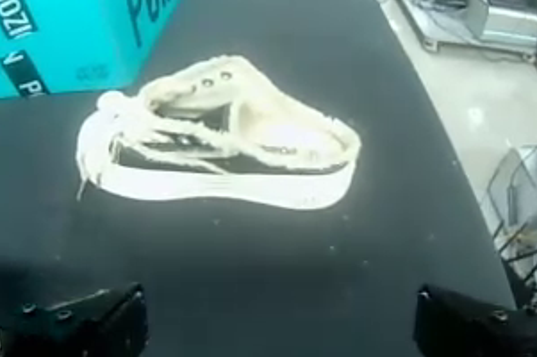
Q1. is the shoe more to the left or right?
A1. Left.

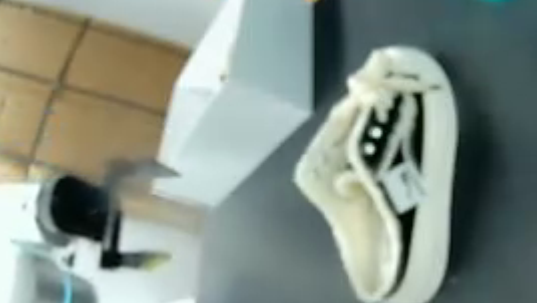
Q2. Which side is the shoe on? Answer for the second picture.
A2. Right.

